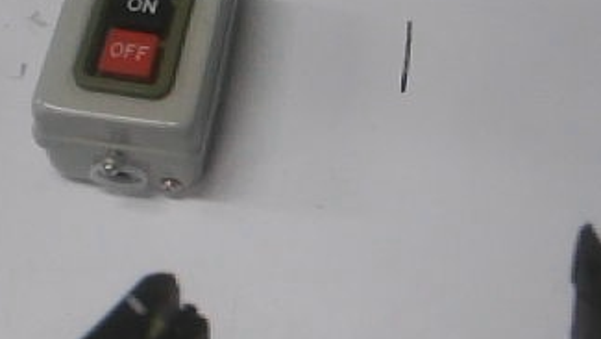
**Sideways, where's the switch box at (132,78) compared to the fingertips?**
left 8.4 centimeters

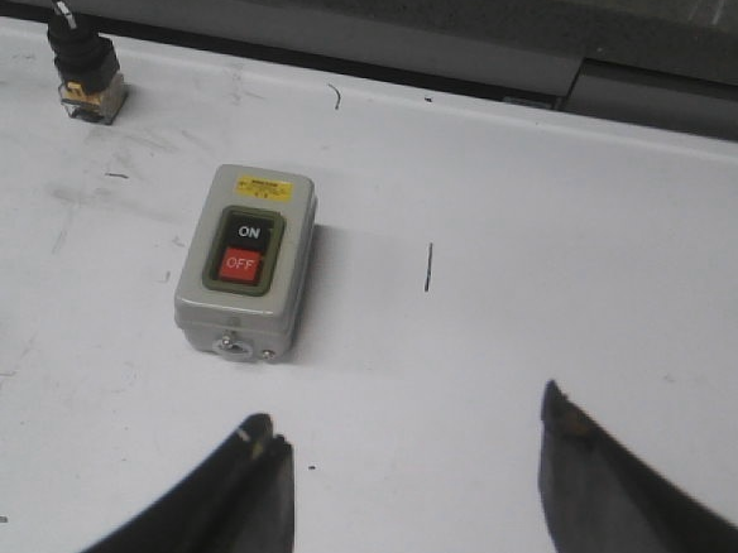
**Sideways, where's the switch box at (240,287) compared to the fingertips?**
left 8.3 centimeters

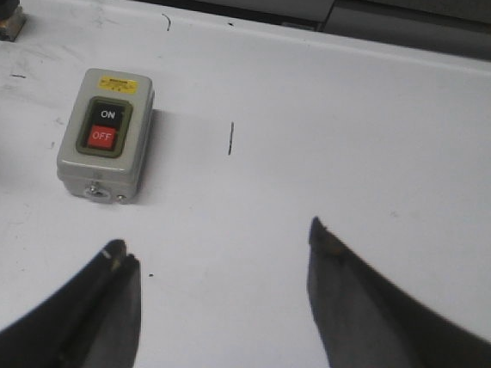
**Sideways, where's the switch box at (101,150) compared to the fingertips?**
left 8.5 centimeters

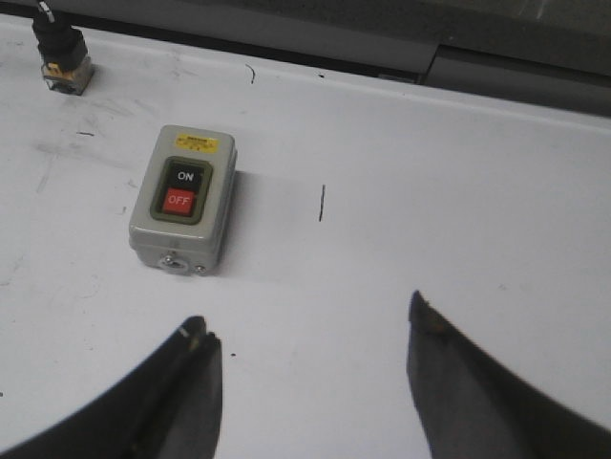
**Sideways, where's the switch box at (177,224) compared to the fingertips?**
left 8.6 centimeters

